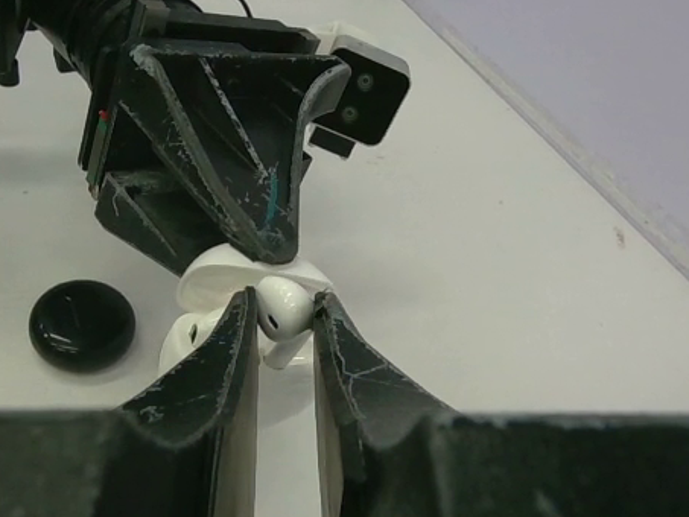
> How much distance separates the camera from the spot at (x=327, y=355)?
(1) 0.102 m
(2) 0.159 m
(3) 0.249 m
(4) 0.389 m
1
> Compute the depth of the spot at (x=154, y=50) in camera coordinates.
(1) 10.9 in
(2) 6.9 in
2
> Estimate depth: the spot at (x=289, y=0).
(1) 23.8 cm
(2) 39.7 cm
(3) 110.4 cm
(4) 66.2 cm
4
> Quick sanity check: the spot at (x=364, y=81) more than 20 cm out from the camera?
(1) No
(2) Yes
2
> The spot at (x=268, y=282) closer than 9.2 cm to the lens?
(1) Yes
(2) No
2
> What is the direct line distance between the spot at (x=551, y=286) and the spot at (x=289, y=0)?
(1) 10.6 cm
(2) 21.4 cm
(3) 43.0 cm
3
